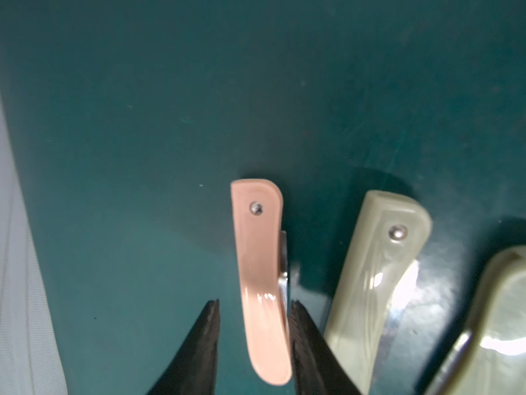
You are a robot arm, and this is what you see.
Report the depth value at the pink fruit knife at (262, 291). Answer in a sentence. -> From the lens, the pink fruit knife at (262, 291) is about 0.098 m away.
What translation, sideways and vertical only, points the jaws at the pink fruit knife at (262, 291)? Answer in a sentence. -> The sideways and vertical offset from the gripper's axis to the pink fruit knife at (262, 291) is 0.002 m to the right and 0.007 m up.
